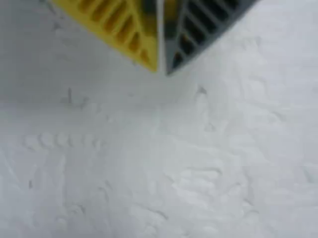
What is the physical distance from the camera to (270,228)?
0.14m

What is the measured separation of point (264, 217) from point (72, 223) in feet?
0.41

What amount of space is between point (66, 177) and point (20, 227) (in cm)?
4.3

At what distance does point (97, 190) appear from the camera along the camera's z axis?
0.15 m

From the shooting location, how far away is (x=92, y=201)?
152 mm

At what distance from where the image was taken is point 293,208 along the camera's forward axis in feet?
0.47

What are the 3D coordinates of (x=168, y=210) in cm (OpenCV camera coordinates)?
(0.9, 6.2, 14.8)

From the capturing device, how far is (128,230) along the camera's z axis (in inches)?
5.73

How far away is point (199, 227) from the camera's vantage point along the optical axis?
144 mm

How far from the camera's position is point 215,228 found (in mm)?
144

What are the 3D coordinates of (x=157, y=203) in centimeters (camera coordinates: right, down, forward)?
(0.2, 5.7, 14.9)

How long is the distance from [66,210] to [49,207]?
0.01 m

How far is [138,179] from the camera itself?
0.15 metres

